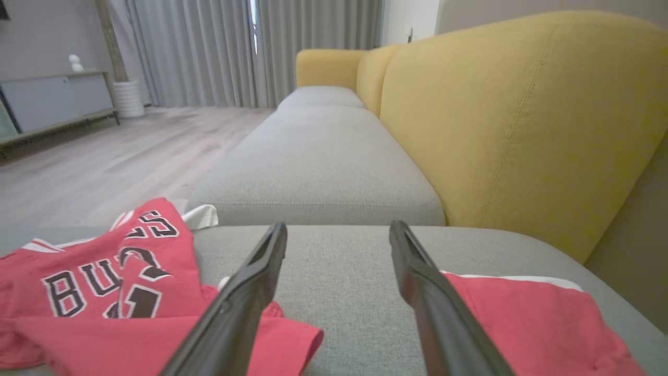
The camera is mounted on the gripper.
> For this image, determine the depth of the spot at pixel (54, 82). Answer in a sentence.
In this image, the depth of the spot at pixel (54, 82) is roughly 1760 mm.
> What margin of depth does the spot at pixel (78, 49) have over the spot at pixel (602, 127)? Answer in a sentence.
The extra depth of the spot at pixel (78, 49) over the spot at pixel (602, 127) is 1869 mm.
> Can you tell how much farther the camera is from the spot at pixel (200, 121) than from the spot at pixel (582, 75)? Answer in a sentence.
The spot at pixel (200, 121) sits deeper in the scene than the spot at pixel (582, 75), by 2193 mm.
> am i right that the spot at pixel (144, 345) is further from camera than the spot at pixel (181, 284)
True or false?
false
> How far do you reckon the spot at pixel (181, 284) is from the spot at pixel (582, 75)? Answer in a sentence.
The estimated distance from the spot at pixel (582, 75) to the spot at pixel (181, 284) is 577 mm.
